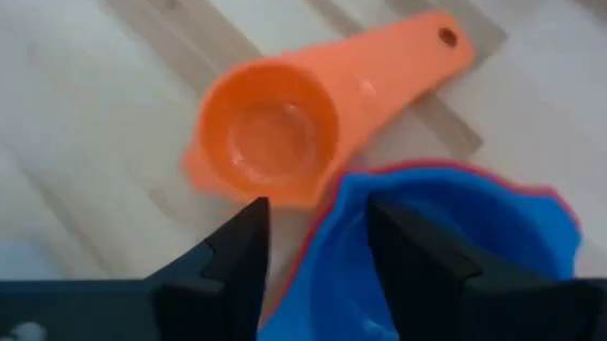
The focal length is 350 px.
the blue cup left/right of gripper: Right
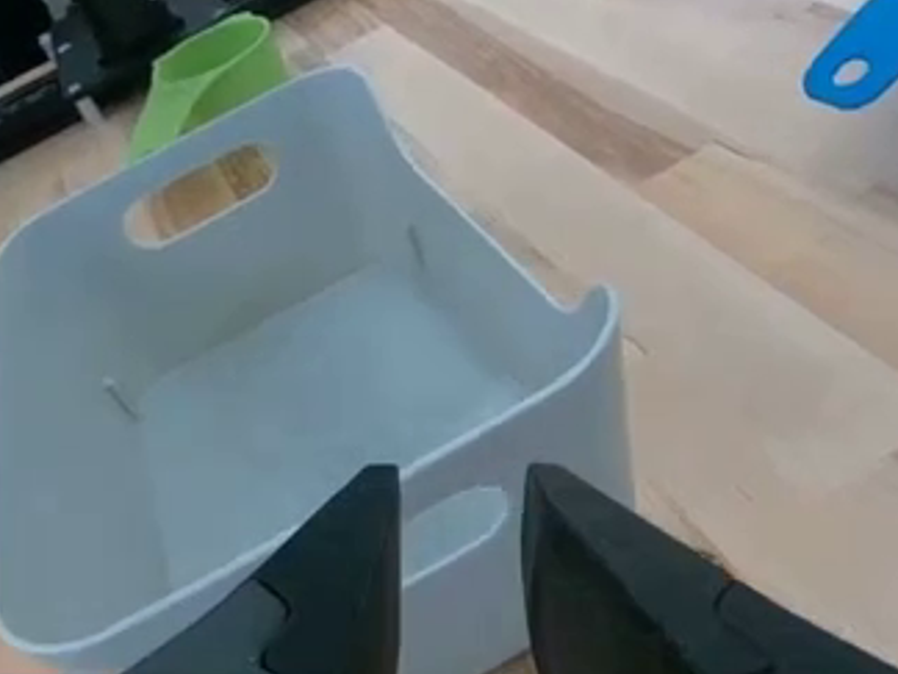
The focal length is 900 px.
the basket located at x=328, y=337 left/right of gripper: Left
